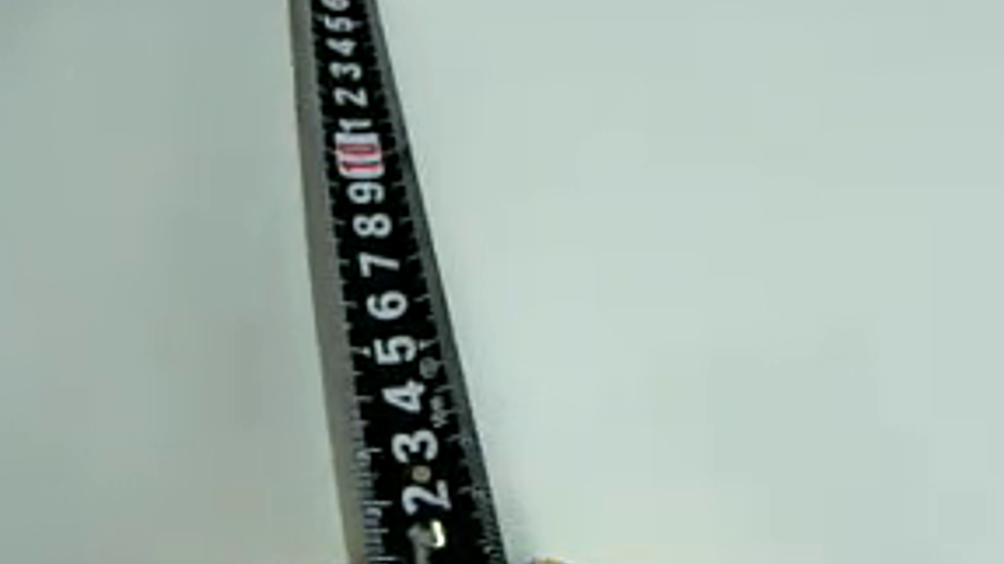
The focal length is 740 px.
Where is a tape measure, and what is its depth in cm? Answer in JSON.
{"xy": [428, 544], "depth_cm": 11.9}
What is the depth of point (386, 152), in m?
0.18
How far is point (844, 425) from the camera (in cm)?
13.6
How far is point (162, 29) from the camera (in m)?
0.22
